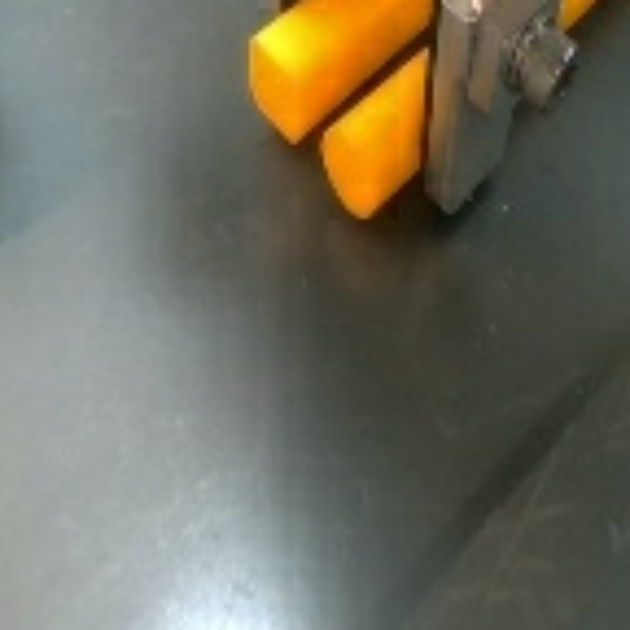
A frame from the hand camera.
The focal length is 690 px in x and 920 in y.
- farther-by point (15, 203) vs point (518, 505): 0.040 metres
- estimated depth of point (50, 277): 0.136 metres
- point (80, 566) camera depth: 0.115 metres
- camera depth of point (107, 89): 0.156 metres
